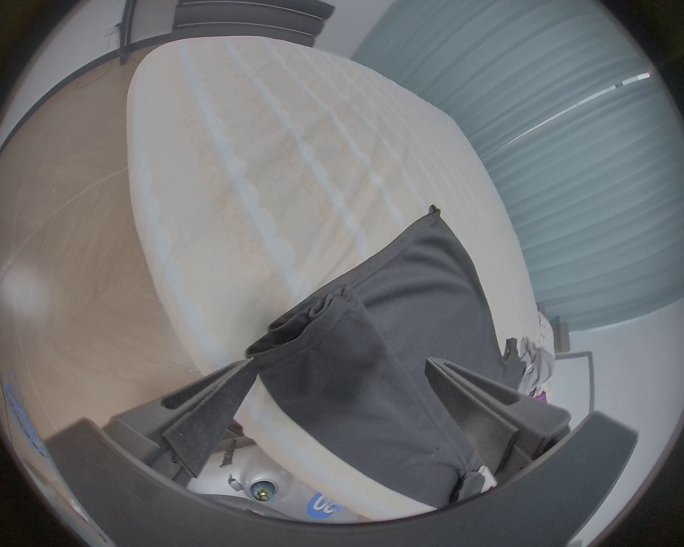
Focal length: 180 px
> Could you check which is nearer to the camera, the spot at 206,311 or the spot at 368,226?
the spot at 206,311
> Could you check which is nearer to the camera, the spot at 364,270 or the spot at 333,348?
the spot at 333,348
> Could you check which is nearer to the camera, the spot at 388,357 or the spot at 419,348?
the spot at 388,357
